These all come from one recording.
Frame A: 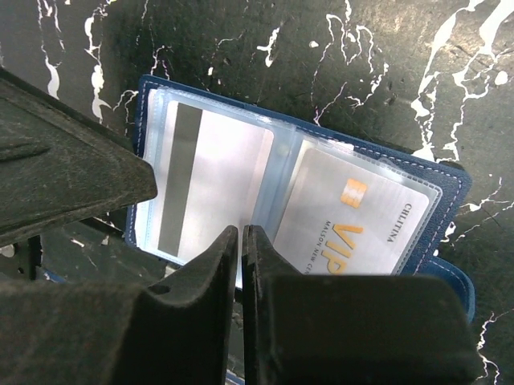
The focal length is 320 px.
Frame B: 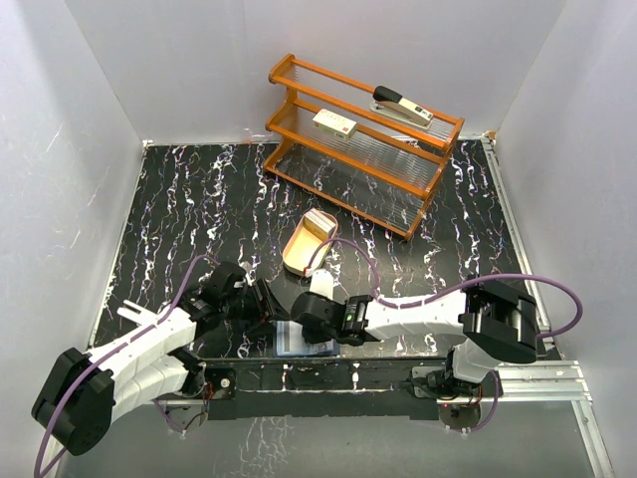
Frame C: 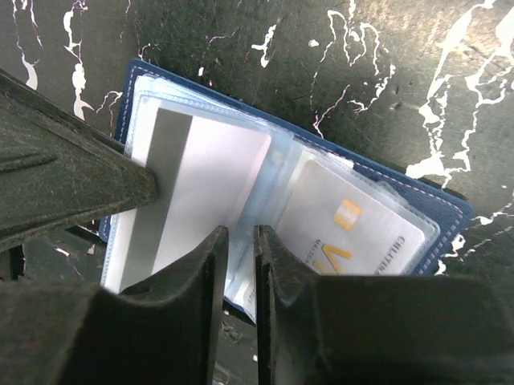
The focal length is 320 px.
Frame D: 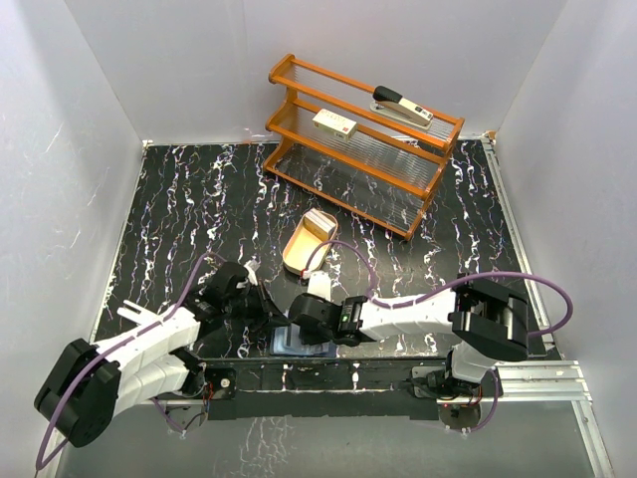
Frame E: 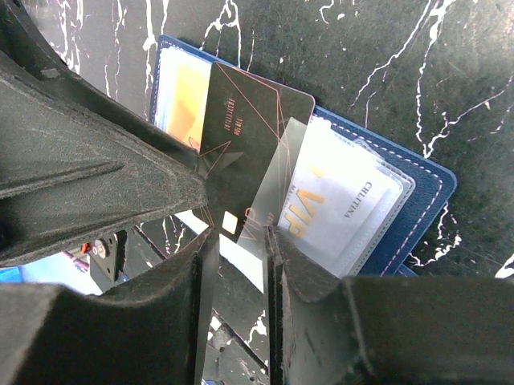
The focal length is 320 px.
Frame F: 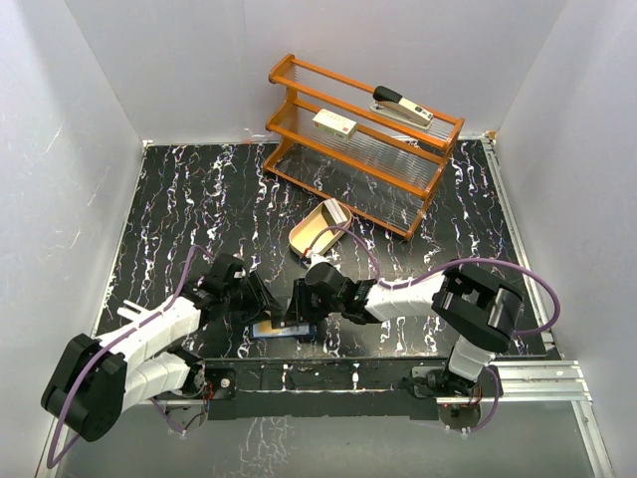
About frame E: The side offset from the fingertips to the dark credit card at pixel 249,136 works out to 5 millimetres right.
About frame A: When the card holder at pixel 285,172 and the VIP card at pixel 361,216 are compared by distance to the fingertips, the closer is the card holder.
